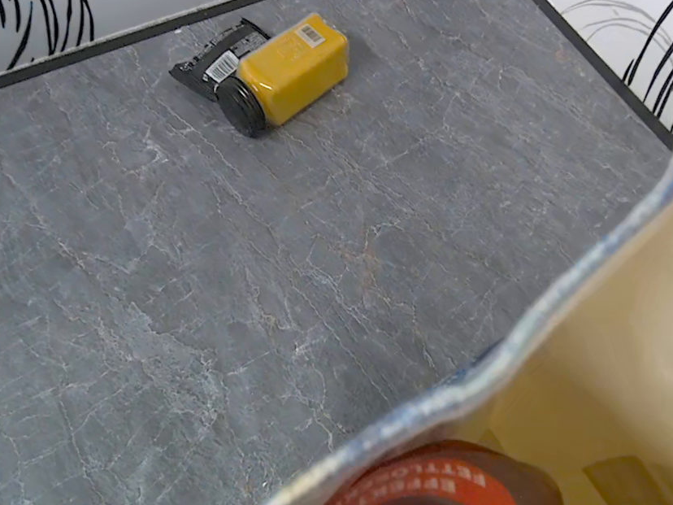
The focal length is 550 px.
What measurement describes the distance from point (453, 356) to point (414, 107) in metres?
0.207

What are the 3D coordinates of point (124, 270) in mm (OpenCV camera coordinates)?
(-142, 11, 401)

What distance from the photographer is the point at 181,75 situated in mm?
463

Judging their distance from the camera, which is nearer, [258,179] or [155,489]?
[155,489]

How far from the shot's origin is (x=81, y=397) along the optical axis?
1.193 ft

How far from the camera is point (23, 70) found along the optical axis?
1.631ft

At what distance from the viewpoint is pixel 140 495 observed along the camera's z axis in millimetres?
338

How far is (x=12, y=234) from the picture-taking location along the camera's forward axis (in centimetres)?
41.3

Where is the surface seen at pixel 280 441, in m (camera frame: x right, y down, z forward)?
(-0.033, 0.109, 0.349)

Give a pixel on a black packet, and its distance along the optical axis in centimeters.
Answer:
(214, 60), 45.9 centimeters

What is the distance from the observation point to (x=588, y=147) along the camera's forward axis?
44.7cm

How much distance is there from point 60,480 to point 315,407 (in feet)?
0.490

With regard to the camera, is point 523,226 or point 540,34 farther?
point 540,34

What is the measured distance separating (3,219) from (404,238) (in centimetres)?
28.2

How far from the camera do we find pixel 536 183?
1.415ft

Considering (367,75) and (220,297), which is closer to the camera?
(220,297)

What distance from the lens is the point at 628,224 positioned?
0.081 meters

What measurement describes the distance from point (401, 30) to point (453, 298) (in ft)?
0.828
